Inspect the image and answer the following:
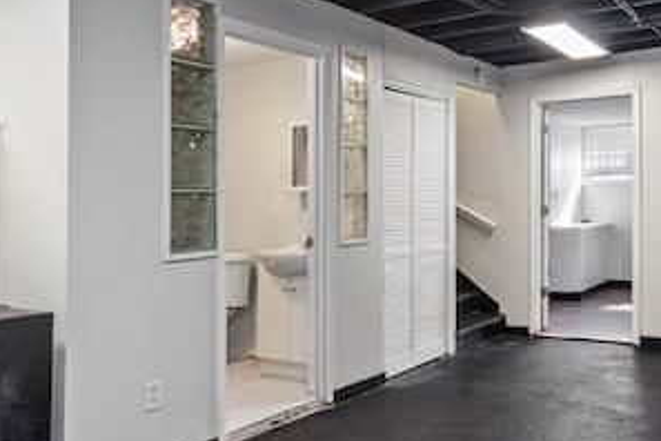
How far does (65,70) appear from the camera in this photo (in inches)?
116

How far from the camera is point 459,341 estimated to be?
5.96 meters

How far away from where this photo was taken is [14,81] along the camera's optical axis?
124 inches

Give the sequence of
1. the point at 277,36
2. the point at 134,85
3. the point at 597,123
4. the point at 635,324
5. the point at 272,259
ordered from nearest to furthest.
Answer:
the point at 134,85 < the point at 277,36 < the point at 272,259 < the point at 635,324 < the point at 597,123

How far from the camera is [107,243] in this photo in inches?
121

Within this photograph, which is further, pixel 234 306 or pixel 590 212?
pixel 590 212

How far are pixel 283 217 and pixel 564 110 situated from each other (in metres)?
4.35

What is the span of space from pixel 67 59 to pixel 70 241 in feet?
2.47

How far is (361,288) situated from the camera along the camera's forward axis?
4664 millimetres

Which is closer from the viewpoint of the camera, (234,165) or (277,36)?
(277,36)

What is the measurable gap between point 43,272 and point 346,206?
2103mm

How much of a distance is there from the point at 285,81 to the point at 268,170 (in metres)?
0.74

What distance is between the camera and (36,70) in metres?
3.06

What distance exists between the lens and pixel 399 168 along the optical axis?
514cm

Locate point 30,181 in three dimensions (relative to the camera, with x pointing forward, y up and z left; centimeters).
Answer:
(306, 16, 127)

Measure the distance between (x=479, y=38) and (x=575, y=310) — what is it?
397cm

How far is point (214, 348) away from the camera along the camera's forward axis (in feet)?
11.7

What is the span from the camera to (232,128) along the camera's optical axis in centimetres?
593

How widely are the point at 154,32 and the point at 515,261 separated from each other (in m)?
4.30

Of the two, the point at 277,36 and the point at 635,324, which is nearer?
the point at 277,36

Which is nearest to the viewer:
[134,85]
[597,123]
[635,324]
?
[134,85]

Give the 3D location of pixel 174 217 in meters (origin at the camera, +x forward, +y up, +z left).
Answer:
(3.45, 0.01, 0.75)

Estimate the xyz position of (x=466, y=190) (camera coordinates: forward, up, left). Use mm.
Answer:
(6824, 298, -1377)
